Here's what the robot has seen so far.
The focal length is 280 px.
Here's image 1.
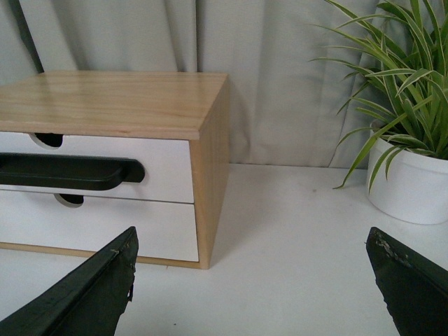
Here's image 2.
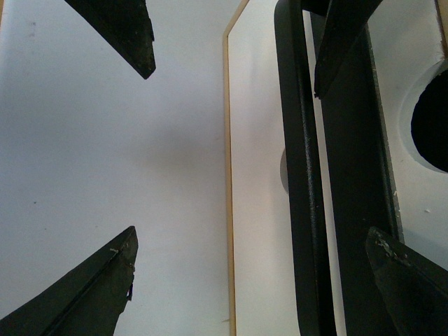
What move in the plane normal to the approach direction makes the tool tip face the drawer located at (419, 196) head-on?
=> Right by 2.4 inches, up by 0.5 inches
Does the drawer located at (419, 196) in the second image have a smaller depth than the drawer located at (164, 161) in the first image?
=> Yes
